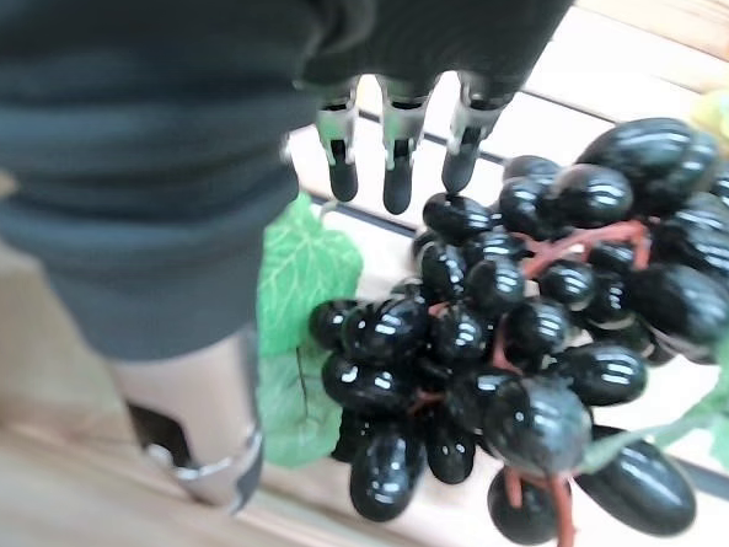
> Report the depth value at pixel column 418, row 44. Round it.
It's about 7 centimetres away.
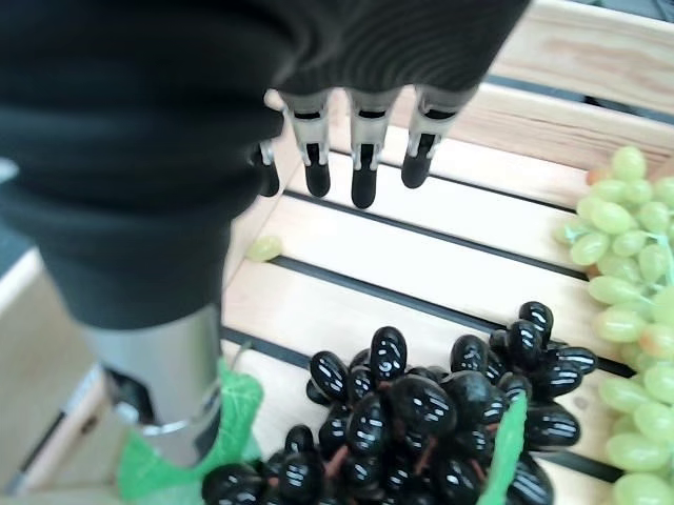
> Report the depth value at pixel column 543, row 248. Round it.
It's about 28 centimetres away.
